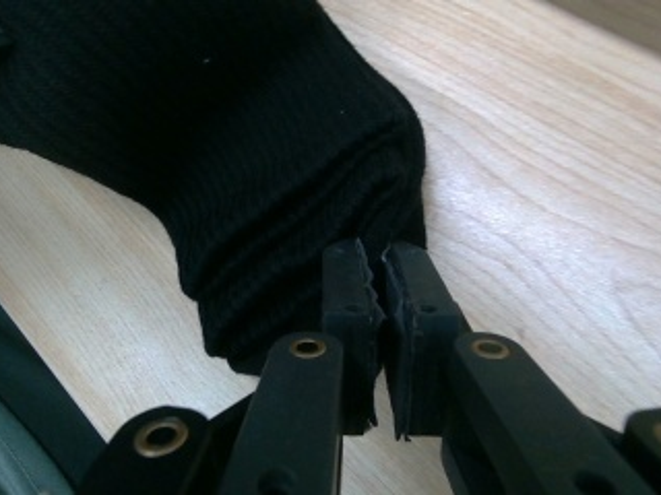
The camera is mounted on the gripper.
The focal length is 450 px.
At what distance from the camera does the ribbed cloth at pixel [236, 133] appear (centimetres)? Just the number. 11.0
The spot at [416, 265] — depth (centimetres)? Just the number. 8.2
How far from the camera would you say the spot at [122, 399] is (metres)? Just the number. 0.149
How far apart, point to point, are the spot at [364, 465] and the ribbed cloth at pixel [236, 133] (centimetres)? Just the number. 9.5
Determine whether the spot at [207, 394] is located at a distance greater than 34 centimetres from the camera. No.
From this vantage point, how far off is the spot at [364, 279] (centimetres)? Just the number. 7.8
